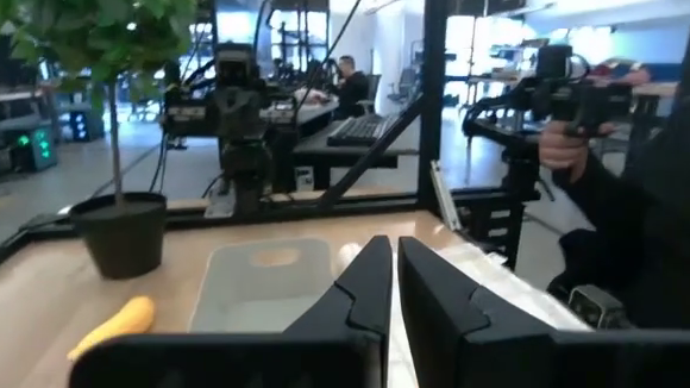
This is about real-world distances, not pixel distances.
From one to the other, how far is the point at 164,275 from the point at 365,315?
0.560 metres

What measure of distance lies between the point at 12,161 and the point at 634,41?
19.579ft

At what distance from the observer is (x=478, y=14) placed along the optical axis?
4.058 meters

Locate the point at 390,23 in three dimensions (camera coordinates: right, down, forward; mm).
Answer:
(477, -1766, 3934)

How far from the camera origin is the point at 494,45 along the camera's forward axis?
4.000 meters

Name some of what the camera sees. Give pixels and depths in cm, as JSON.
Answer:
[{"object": "tupperware", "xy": [263, 283], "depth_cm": 47.7}]

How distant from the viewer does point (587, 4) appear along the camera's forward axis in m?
3.690

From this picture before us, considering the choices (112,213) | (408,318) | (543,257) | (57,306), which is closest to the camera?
(408,318)

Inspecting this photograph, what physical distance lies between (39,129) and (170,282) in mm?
4632

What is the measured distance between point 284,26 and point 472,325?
4559 mm

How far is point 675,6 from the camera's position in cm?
330.7

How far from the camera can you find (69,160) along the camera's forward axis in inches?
177.81

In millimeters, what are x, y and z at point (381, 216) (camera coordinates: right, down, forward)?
(72, 43, 757)

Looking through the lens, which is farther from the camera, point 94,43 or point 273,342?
point 94,43

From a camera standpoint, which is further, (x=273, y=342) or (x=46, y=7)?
(x=46, y=7)

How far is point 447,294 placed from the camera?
0.070m

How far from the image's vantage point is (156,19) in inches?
18.10

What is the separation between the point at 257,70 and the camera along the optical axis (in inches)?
22.99
